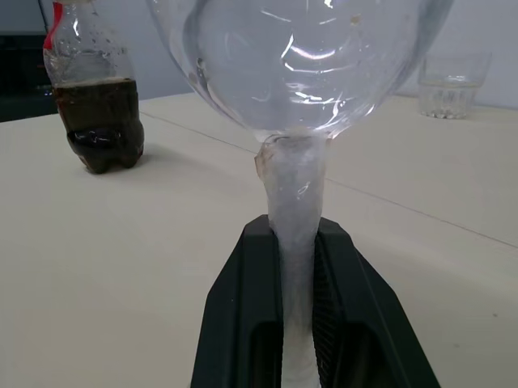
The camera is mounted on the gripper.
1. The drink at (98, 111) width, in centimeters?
6.8 cm
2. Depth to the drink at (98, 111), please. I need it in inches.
12.0 in
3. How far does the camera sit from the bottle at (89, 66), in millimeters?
294 mm
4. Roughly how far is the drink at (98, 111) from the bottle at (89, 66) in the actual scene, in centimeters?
4.0 cm
